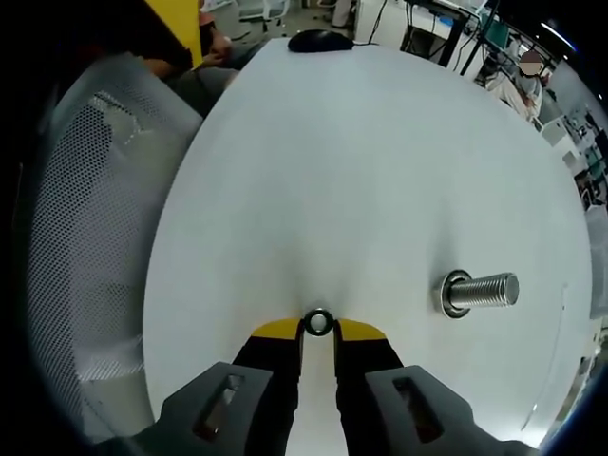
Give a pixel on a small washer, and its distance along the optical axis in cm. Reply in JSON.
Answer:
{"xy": [318, 324], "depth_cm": 11.8}

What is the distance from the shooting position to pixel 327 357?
0.366 ft

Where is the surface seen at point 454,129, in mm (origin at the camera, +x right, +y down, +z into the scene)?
(172, -123, 173)

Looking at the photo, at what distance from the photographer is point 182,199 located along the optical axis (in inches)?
5.75

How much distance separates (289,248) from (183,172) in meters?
0.125

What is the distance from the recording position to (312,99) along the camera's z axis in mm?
179

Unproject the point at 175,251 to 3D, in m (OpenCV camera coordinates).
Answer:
(-0.107, 0.015, 0.133)

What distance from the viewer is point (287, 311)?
0.398 feet

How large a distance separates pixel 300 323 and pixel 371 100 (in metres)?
0.222

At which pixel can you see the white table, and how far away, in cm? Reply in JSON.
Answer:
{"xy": [380, 161], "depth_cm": 15.4}

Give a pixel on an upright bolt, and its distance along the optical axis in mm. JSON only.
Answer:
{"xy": [480, 292], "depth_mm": 79}

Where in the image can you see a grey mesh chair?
[86, 238]

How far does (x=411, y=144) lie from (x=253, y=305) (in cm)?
19.1

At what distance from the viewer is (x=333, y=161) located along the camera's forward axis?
154mm

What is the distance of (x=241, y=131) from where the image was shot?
0.166m

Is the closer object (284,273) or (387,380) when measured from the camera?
(387,380)

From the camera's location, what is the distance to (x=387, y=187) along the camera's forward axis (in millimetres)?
147

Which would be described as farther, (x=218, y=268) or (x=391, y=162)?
(x=391, y=162)

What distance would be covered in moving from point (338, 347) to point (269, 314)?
5.7cm

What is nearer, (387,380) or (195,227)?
(387,380)

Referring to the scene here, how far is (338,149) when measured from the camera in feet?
0.516
